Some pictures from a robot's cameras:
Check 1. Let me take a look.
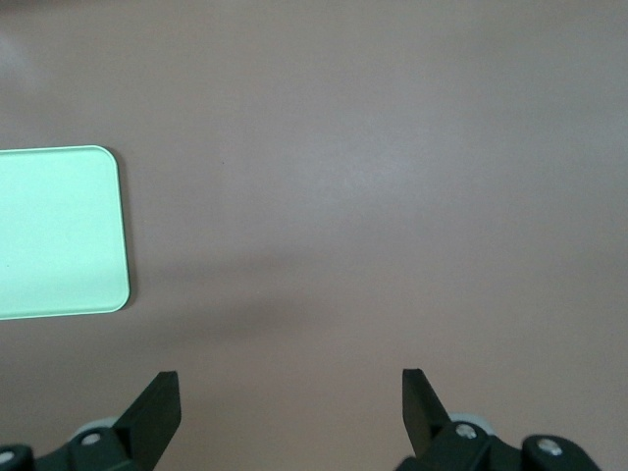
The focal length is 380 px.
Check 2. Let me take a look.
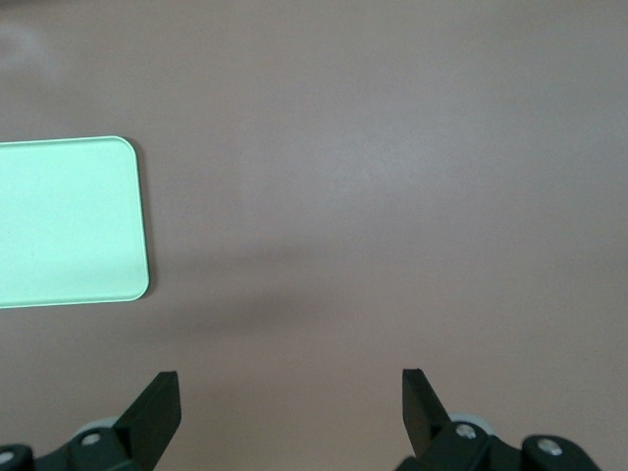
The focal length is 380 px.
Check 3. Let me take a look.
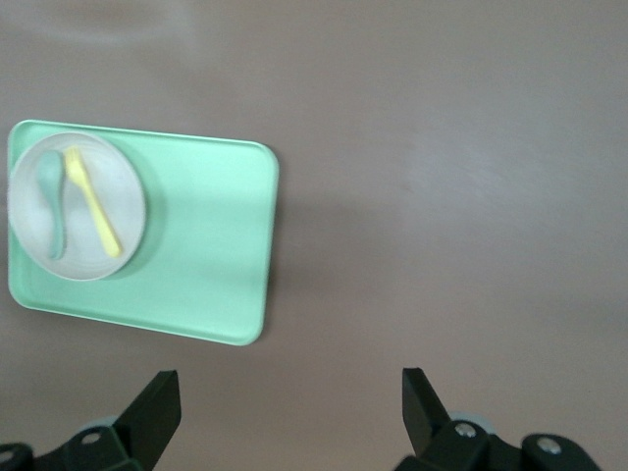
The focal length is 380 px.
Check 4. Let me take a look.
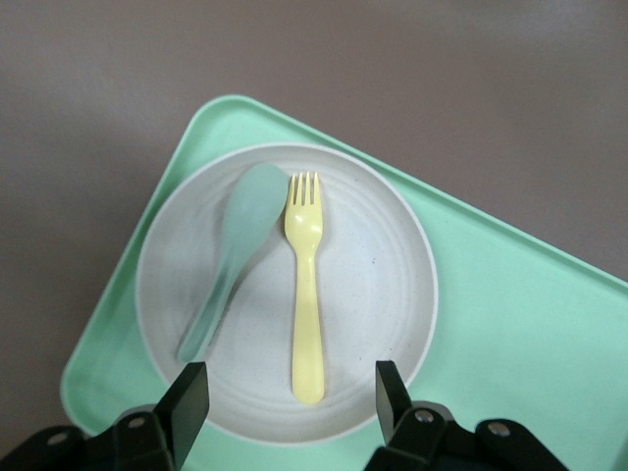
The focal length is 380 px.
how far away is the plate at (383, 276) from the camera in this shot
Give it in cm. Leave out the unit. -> 26.4
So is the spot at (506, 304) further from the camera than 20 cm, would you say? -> yes
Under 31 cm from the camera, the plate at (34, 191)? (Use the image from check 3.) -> no
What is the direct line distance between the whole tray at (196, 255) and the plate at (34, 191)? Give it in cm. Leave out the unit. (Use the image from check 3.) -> 24.0
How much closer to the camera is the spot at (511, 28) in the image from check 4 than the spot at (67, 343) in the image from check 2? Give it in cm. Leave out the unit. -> 36.6
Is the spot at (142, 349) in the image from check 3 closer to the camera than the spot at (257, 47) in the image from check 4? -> no
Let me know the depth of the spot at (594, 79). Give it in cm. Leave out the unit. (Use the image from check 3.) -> 41.5
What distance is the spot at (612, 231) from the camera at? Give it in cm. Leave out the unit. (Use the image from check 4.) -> 26.3
